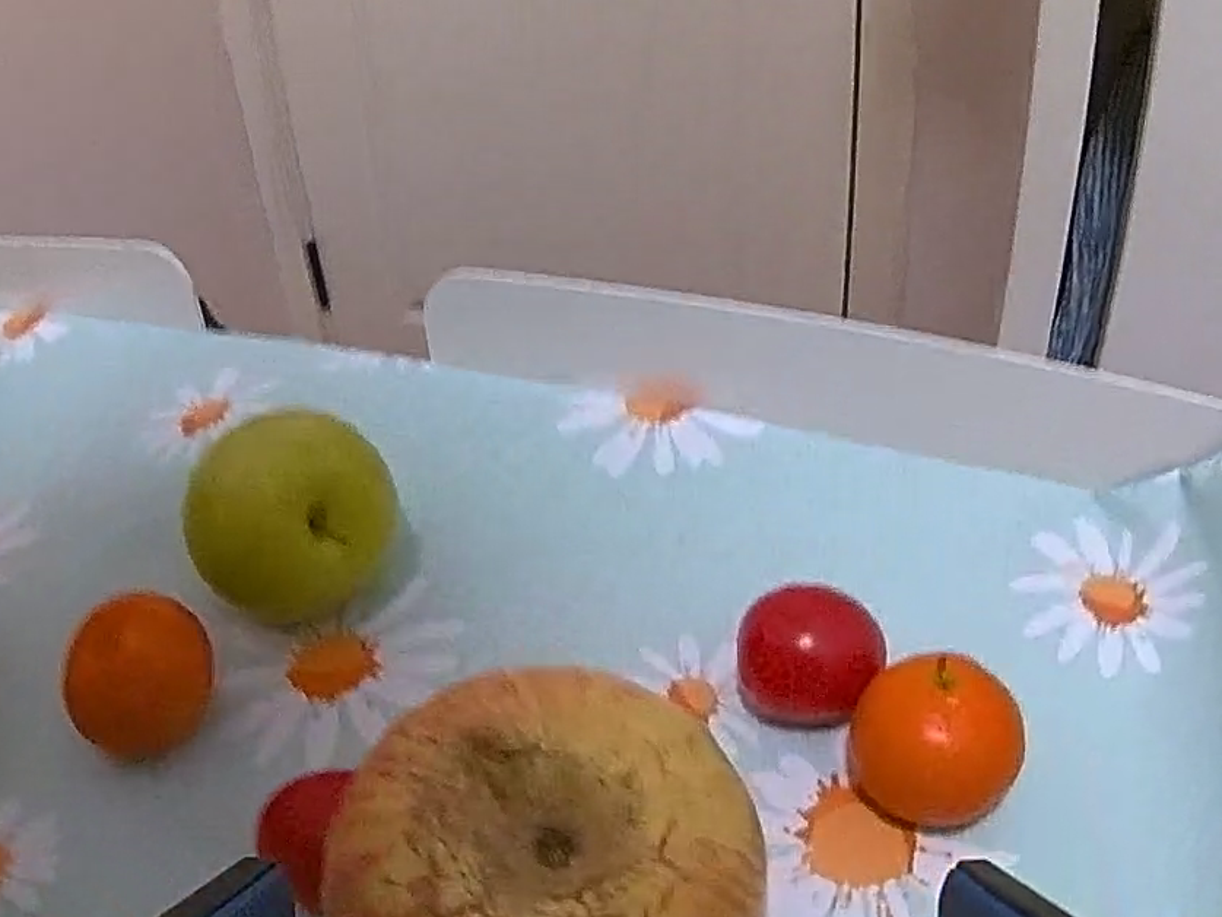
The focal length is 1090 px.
With zero at the image's left edge, would a horizontal ruler reading at the green apple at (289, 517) exceed one at the red fruit at (809, 643)?
[A] yes
[B] no

B

Sweeping a sheet leftward across the whole view, which ends up covered first: the green apple or the red fruit at (809, 643)?
[A] the green apple
[B] the red fruit

B

Is the light blue daisy cloth at (1174, 622) more or less of a hazard to an arm working on the left side of the view than to one on the right?
[A] more
[B] less

B

Does dragging the light blue daisy cloth at (1174, 622) rightward take it away from the middle of the image?
[A] yes
[B] no

A

